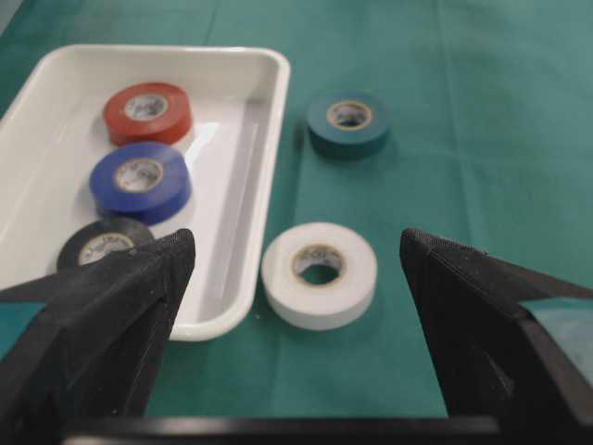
Query: What's the straight distance from the blue roll at (x=141, y=183) over to the black tape roll at (x=107, y=235)?
Result: Approx. 71 millimeters.
Query: Is the blue roll at (x=141, y=183) more than 30 millimeters in width? Yes or no?
Result: Yes.
Query: What's the white roll at (x=330, y=305)'s width?
Result: Approx. 74 millimeters.
